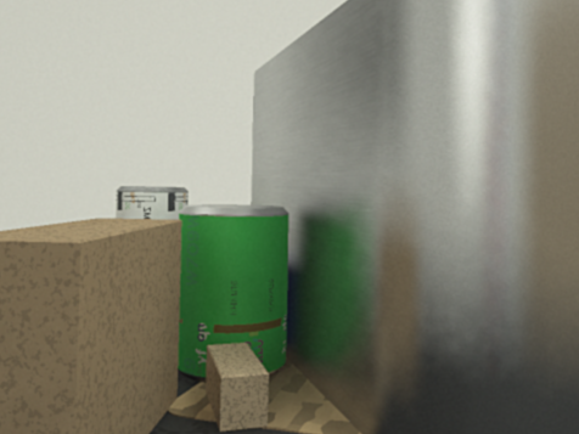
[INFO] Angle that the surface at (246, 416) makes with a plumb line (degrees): 0°
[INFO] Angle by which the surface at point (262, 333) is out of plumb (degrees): 0°
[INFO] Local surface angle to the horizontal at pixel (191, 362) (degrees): 90°
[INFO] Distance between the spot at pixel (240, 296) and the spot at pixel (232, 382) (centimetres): 7.4 cm
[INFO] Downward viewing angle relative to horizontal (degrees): 3°
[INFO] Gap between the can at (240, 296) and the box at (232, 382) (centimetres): 0.5 cm
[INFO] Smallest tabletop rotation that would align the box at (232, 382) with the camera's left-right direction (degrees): 75°
